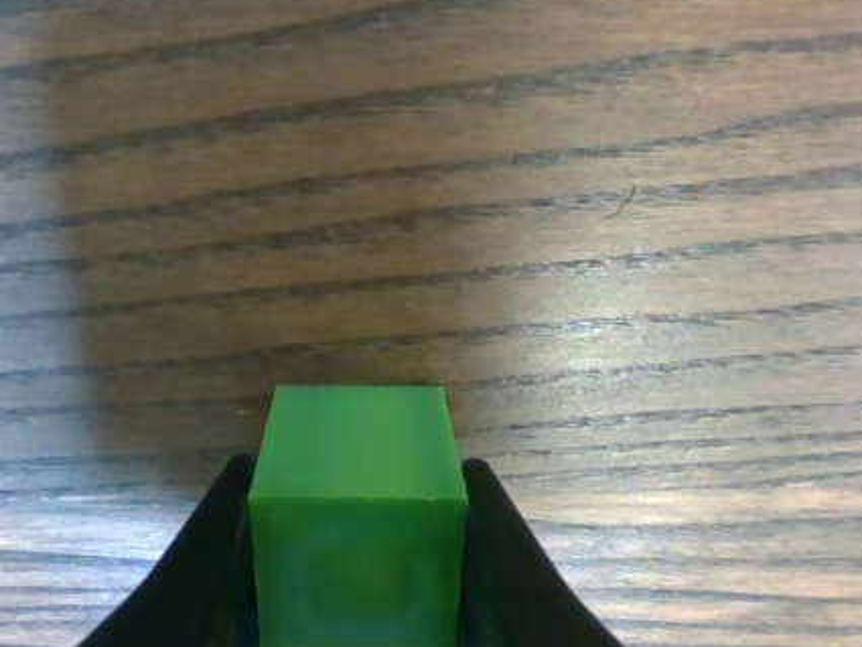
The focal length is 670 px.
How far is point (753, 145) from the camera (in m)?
0.094
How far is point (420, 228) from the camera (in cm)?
9.9
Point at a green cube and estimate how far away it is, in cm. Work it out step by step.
Pixel: (360, 485)
Edges: (250, 518), (465, 518)
Span in the image = 465 - 250 = 215 px
True span ≈ 2.5 cm
Depth = focal length · true span / span in the image = 670 · 2.5 / 215 = 7.8 cm
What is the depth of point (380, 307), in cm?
10.1
